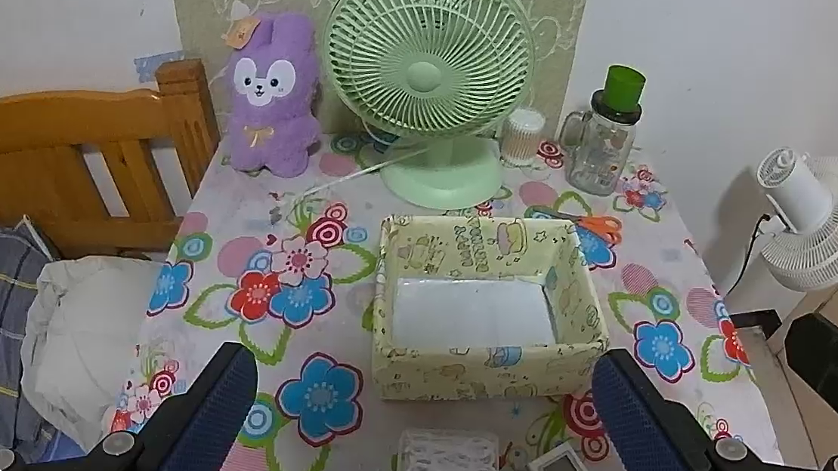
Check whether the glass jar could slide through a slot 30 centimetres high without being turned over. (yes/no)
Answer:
yes
